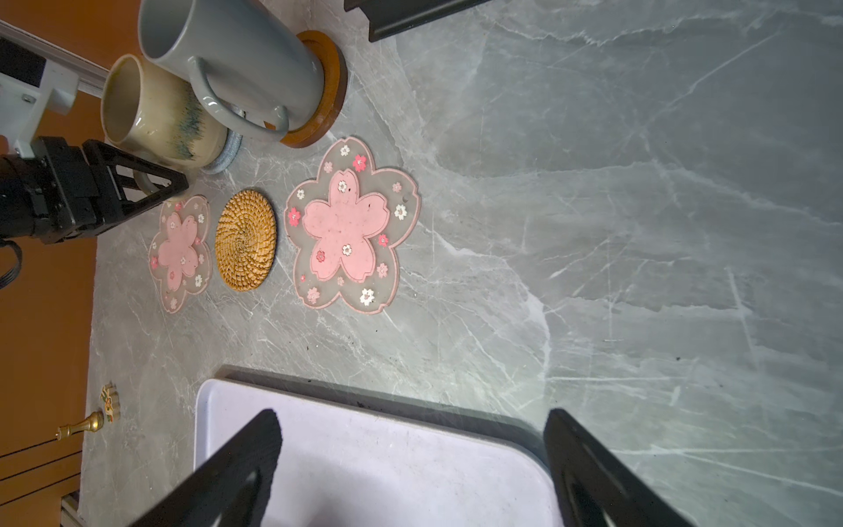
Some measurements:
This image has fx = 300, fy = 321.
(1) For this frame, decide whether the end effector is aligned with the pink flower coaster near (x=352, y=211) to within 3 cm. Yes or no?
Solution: no
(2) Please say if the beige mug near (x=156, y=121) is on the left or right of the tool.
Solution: left
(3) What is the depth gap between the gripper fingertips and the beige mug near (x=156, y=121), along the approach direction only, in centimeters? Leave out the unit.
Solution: 24.3
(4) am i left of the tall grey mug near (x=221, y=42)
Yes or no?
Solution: no
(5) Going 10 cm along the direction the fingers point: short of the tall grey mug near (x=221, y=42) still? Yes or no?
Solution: yes
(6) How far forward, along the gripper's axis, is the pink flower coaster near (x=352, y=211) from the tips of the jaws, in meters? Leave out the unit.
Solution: 0.198
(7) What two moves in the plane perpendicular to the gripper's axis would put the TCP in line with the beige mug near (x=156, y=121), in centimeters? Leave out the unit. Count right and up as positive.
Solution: (-24.9, 7.0)
